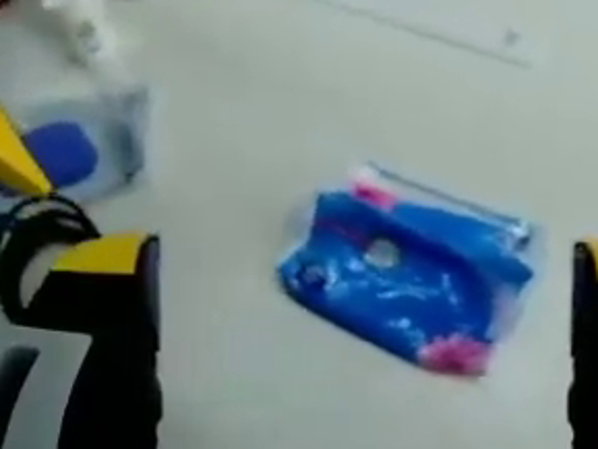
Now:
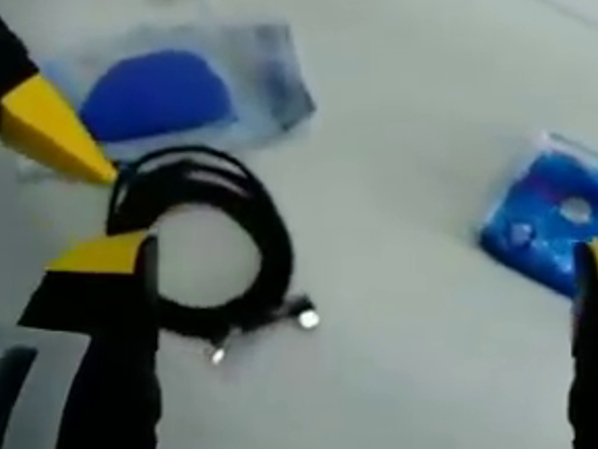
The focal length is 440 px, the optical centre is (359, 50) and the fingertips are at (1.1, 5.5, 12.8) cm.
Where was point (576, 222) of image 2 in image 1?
[379, 267]
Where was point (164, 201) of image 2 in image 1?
[35, 243]
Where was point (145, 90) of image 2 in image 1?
[39, 151]
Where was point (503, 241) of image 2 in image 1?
[299, 287]
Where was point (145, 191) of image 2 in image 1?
[22, 235]
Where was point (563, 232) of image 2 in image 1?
[370, 277]
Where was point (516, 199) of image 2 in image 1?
[316, 243]
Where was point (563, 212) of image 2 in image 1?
[368, 256]
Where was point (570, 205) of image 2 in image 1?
[375, 249]
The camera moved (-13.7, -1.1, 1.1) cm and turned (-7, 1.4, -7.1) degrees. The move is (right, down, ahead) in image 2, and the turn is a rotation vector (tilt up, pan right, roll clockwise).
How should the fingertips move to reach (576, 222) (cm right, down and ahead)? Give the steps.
Match in image 1: (379, 267)
Lens distortion: too large to triangulate
Estimated depth: about 22.8 cm
Right of the camera: about 13.1 cm
Down from the camera: about 10.4 cm
From the fingertips = (right, down, depth) - fingertips = (13.1, 10.4, 22.8) - (1.1, 5.5, 12.8) = (12.0, 4.9, 10.0) cm
Between the fingers? no
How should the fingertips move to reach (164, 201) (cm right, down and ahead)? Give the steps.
Match in image 1: (35, 243)
Lens distortion: too large to triangulate
Estimated depth: about 22.8 cm
Right of the camera: about -11.4 cm
Down from the camera: about 8.8 cm
From the fingertips = (right, down, depth) - fingertips = (-11.4, 8.8, 22.8) - (1.1, 5.5, 12.8) = (-12.5, 3.3, 10.0) cm
Between the fingers? no
